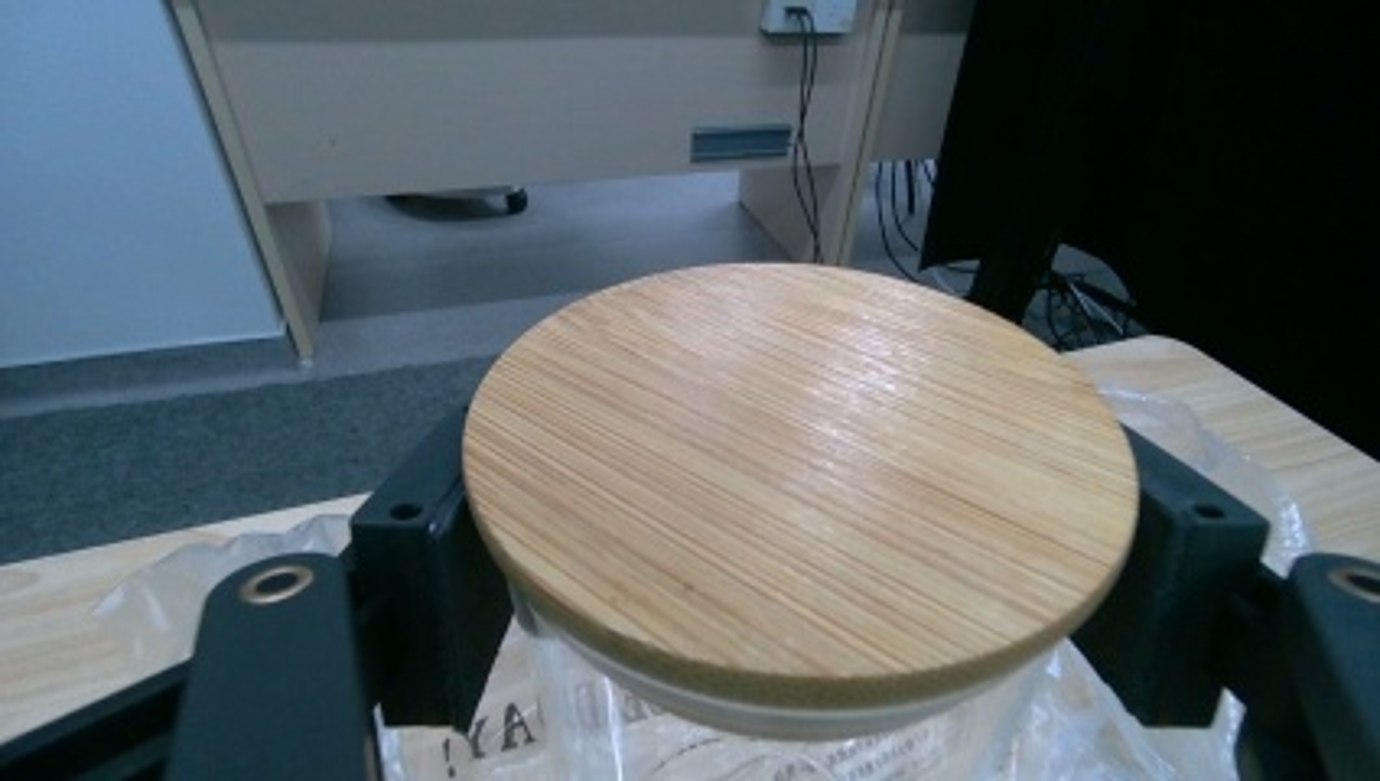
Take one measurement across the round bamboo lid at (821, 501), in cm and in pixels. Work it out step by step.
Actual span ≈ 6.2 cm
Opposite edges: (473, 501), (1134, 501)
Span in the image = 1134 − 473 = 661 px
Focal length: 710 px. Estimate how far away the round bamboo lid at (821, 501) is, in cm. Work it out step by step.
Depth = focal length × actual span ÷ span in the image = 710 × 6.2 ÷ 661 = 6.7 cm
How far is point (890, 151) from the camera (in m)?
1.590
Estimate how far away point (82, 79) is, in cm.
103.5
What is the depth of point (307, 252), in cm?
154.0
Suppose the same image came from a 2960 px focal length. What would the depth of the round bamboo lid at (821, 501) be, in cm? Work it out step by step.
Depth = focal length × actual span ÷ span in the image = 2960 × 6.2 ÷ 661 = 27.8 cm
